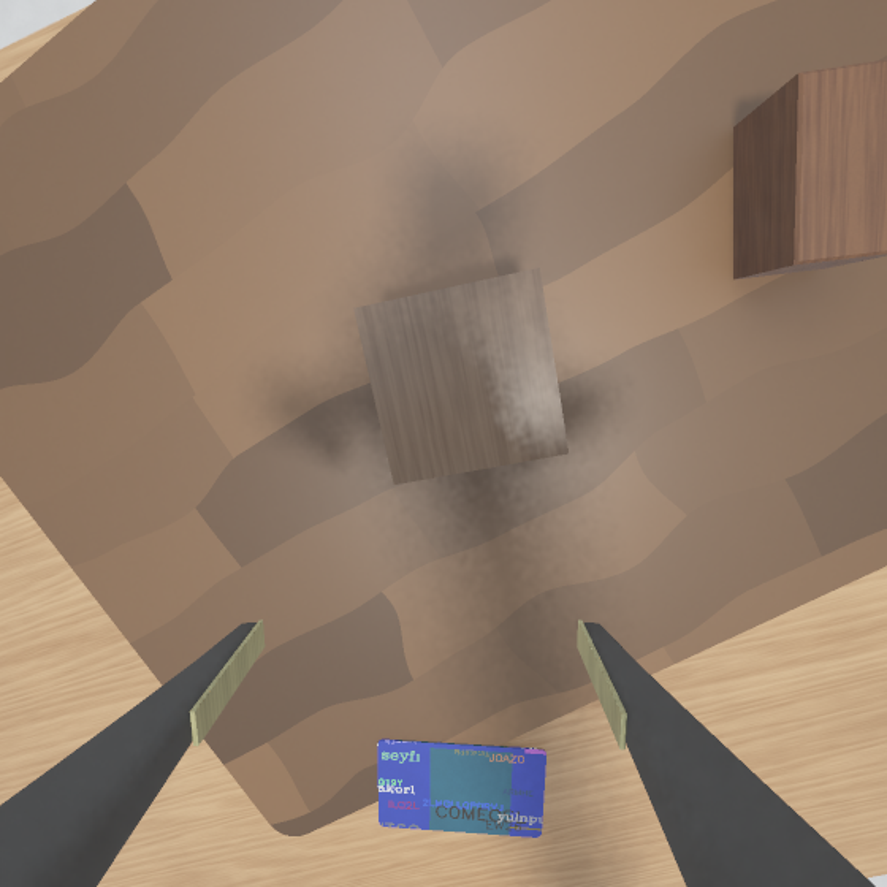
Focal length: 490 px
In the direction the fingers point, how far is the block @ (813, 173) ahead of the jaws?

Roughly 57 millimeters

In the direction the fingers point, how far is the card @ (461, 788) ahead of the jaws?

Roughly 110 millimeters

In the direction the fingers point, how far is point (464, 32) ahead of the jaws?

Roughly 100 millimeters

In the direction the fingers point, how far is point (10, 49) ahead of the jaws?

Roughly 108 millimeters

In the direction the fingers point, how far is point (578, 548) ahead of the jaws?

Roughly 105 millimeters

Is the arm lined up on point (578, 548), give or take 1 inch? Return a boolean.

False

